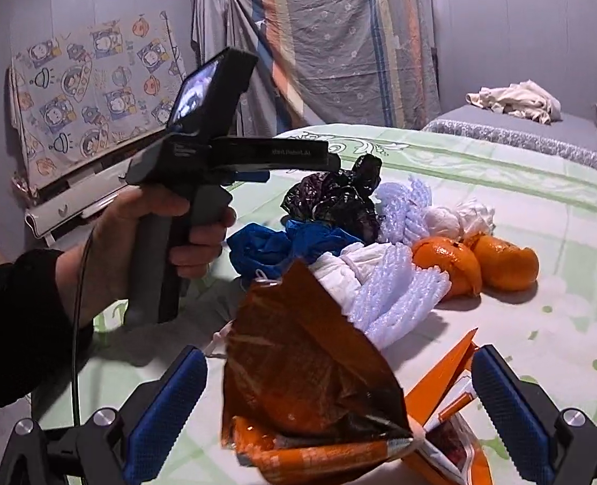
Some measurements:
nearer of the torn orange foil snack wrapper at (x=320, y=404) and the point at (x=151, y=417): the point at (x=151, y=417)
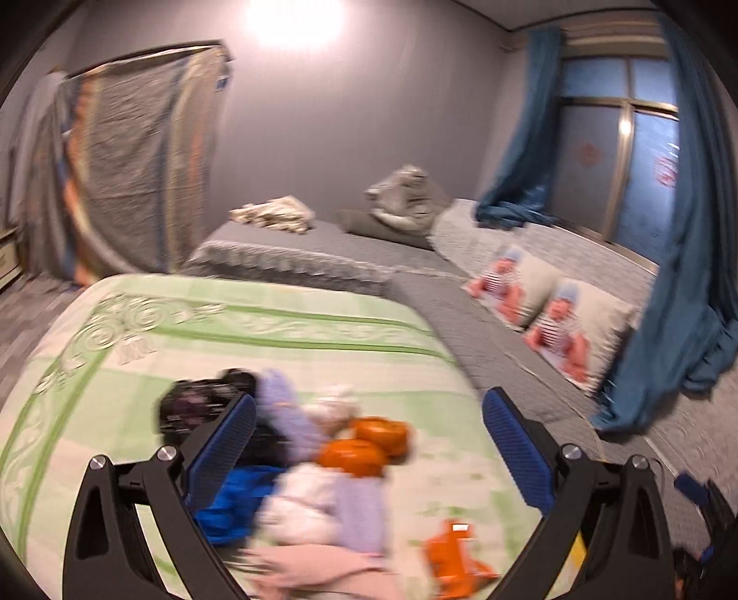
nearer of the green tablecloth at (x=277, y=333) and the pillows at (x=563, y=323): the green tablecloth
